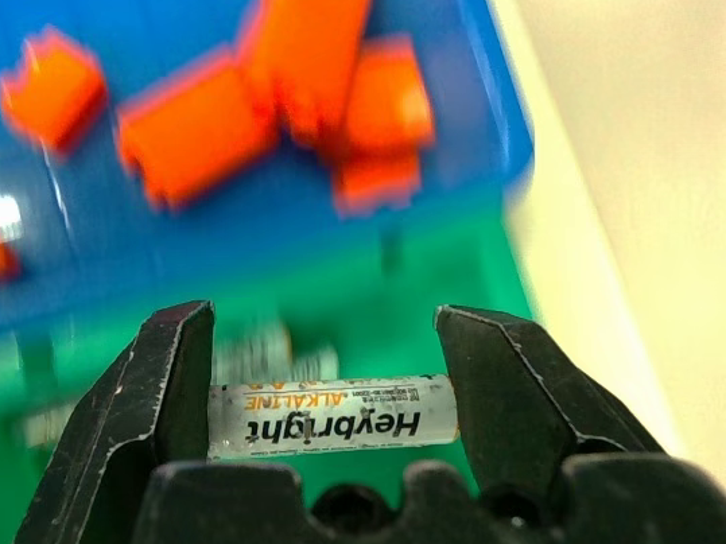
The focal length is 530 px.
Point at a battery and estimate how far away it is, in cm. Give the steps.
Position in the image: (332, 415)
Edges: (331, 381), (334, 451)
Size in the image = √((334 − 331)² + (451 − 381)²) = 70 px
Actual size ≈ 1.3 cm
Distance from the camera = focal length × actual size ÷ size in the image = 530 × 1.3 ÷ 70 = 9.8 cm
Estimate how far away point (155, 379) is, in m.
0.069
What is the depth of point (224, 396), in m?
0.100
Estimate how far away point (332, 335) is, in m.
0.169
